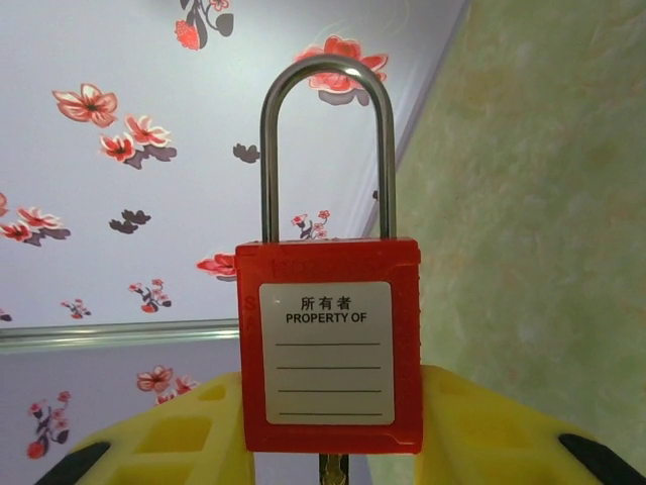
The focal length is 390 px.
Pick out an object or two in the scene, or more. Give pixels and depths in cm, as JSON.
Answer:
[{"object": "red padlock", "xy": [330, 344], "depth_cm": 7.9}]

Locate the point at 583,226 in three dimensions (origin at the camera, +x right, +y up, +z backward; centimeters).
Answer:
(19.4, 1.2, -29.2)

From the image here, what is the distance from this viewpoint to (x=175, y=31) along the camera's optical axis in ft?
1.426

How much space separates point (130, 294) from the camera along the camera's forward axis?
2.523 feet

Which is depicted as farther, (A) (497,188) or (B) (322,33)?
(B) (322,33)

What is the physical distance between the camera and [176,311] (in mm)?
840

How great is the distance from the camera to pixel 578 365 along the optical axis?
11.61 inches

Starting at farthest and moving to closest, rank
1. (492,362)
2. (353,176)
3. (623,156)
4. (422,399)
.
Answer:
1. (353,176)
2. (492,362)
3. (623,156)
4. (422,399)

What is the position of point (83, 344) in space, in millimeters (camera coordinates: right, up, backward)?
(-506, -210, -812)

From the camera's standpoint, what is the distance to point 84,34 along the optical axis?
16.60 inches

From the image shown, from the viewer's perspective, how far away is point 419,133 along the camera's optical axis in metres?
0.530

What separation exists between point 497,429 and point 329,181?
0.587m

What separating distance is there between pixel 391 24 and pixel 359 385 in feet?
1.603

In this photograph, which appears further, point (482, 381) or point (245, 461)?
point (482, 381)

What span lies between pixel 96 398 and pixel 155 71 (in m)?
0.636

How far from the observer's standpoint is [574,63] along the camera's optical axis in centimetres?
29.9

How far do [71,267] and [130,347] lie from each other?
23.7cm

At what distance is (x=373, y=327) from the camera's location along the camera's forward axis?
0.078 m
